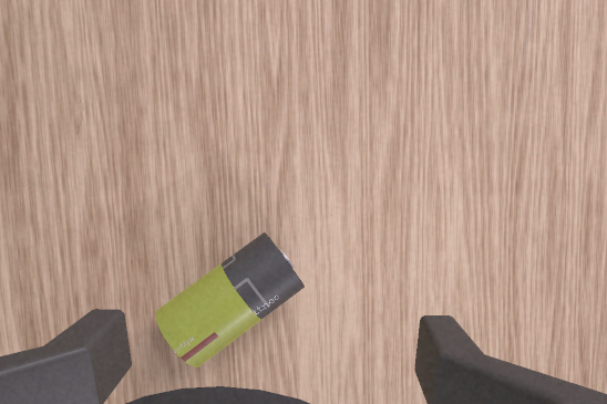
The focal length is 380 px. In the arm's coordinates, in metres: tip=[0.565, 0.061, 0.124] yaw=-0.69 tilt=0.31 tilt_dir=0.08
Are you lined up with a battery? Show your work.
Battery: at (227, 301)
Going straight down, the gripper lands at: (256, 285)
Error right in the image: about -0.012 m
Error up in the image: about -0.007 m
Image right, in the arm's axes = (cos(yaw), sin(yaw)) = (cos(-0.69), sin(-0.69)) = (0.771, -0.637)
Image up, in the arm's axes = (-sin(yaw), cos(yaw)) = (0.637, 0.771)
Move = error right * image right + error up * image up = -0.012 * (0.771, -0.637) + (-0.007) * (0.637, 0.771) = (-0.014, 0.002) m
Goal = tip + move = (0.565, 0.061) + (-0.014, 0.002) = (0.551, 0.063) m
Distance to move = sqrt((-0.014)^2 + 0.002^2) = 0.014 m
Lined up (within 0.02 m)? 0.014 < 0.02, so yes
